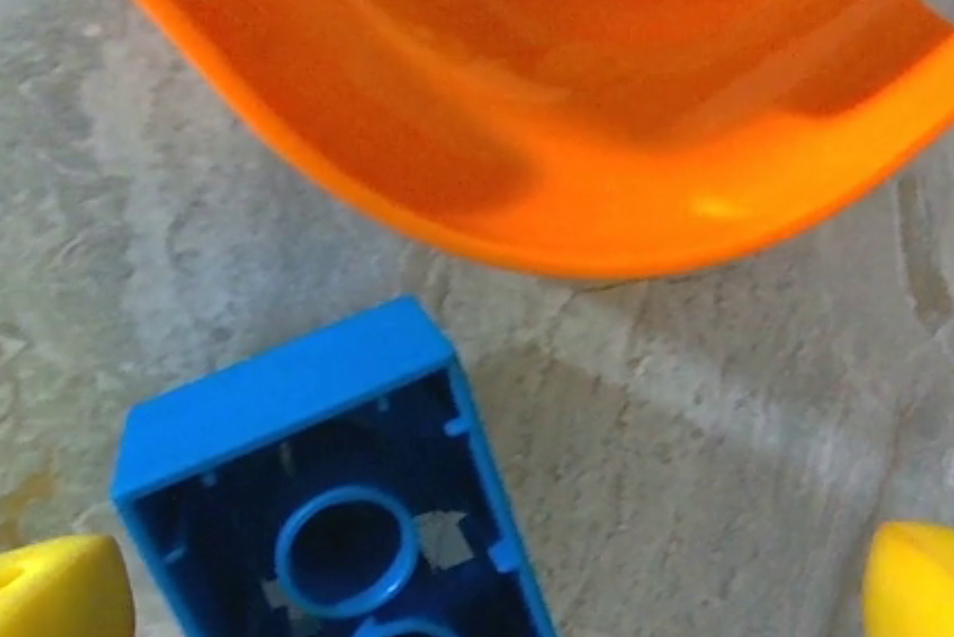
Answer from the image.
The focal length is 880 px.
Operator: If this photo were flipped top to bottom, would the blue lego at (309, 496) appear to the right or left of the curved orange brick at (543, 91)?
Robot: left
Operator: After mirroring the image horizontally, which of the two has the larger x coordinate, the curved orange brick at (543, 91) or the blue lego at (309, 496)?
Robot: the blue lego
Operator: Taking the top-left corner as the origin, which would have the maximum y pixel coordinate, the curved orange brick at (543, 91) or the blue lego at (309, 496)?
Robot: the blue lego
